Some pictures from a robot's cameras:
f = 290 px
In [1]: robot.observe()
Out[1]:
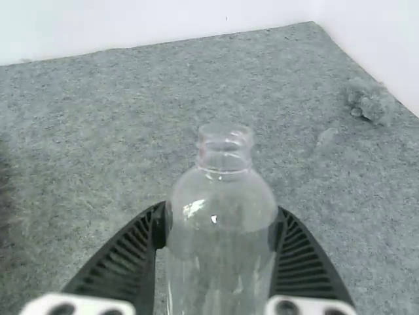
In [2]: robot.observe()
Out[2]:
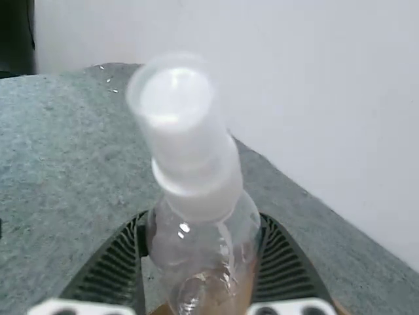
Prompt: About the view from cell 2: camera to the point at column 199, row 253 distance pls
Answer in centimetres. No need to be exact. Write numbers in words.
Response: eleven centimetres

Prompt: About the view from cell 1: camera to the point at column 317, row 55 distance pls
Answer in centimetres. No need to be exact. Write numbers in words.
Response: fifty centimetres

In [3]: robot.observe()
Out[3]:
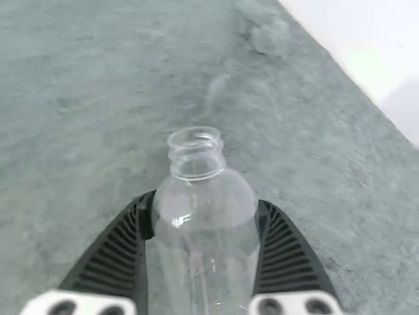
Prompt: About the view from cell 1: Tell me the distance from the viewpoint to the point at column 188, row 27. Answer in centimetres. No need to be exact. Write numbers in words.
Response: fifty-two centimetres

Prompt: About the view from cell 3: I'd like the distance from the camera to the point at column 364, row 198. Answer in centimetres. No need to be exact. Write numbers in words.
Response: thirty-four centimetres

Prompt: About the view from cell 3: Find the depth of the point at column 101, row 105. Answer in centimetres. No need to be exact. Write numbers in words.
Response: thirty-three centimetres

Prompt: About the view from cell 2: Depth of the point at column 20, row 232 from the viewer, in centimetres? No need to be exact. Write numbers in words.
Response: thirty centimetres

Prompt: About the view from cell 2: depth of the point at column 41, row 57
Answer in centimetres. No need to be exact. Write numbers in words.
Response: one hundred six centimetres

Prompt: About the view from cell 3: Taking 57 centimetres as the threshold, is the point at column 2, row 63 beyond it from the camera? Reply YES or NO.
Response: NO

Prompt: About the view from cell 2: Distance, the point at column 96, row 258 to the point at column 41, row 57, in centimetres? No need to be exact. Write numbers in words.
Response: one hundred twenty centimetres

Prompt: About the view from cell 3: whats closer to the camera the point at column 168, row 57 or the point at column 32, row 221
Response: the point at column 32, row 221

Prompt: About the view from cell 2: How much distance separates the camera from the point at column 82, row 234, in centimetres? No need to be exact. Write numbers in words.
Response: thirty-two centimetres

